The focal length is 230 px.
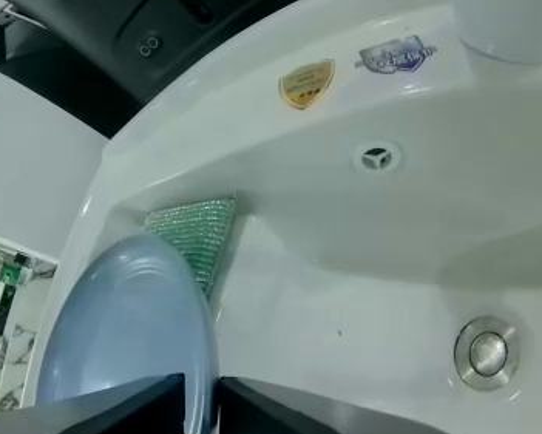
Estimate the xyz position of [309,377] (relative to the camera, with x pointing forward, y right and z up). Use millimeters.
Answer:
(179, 41, -137)

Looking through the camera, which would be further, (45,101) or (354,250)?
(45,101)

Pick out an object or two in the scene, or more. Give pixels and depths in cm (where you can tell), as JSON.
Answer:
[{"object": "scrubber", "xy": [198, 233], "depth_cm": 19.0}, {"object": "plate", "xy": [118, 343]}, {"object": "drain", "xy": [484, 349]}]

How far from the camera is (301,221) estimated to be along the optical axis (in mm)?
192

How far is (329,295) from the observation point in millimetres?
209

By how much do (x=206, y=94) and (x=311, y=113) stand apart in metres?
0.115

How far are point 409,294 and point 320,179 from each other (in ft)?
0.409

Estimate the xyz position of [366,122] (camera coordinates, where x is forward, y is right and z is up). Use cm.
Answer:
(12.1, 5.0, 4.8)

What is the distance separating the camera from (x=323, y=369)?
180 millimetres

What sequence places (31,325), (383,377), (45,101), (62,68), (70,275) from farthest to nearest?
1. (62,68)
2. (31,325)
3. (45,101)
4. (70,275)
5. (383,377)

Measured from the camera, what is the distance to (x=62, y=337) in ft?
0.449

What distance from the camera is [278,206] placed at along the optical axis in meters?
0.185

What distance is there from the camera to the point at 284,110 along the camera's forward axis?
146mm

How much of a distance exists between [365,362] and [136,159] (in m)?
0.298

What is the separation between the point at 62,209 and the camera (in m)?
0.258

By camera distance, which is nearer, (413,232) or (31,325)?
(413,232)

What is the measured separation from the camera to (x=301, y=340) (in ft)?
0.646

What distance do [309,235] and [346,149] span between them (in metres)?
0.085
